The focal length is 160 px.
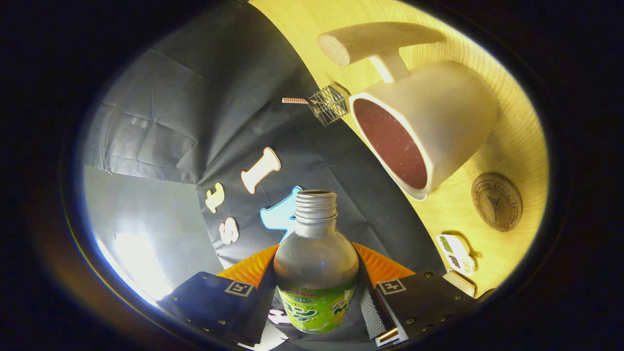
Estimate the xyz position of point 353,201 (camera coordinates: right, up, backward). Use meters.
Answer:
(0.145, -0.089, -0.628)

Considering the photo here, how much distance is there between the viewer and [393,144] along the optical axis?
4.28 inches

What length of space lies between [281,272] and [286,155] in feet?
2.56

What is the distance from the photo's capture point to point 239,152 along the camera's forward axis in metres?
1.02

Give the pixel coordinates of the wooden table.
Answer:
(517, 142)

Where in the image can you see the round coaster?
(497, 202)

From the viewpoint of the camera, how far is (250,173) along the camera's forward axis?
929 mm

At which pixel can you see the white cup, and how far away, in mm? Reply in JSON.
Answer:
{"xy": [438, 122], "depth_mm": 48}

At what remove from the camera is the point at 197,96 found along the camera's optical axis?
1.769 feet

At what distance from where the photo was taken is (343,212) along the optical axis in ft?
2.08

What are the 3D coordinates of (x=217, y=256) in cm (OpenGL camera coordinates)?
(-89.0, -76.1, -107.0)

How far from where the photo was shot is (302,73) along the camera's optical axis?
68.0cm

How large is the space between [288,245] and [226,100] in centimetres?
94.1

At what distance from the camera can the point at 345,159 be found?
0.68m

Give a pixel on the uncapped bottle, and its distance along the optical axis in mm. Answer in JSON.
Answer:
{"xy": [316, 273], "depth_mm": 86}

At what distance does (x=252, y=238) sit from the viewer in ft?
2.71

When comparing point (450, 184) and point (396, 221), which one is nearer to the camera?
point (450, 184)

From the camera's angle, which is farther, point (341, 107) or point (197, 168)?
point (197, 168)

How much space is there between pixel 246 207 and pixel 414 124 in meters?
0.98

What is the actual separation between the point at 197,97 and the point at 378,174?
1.00 meters
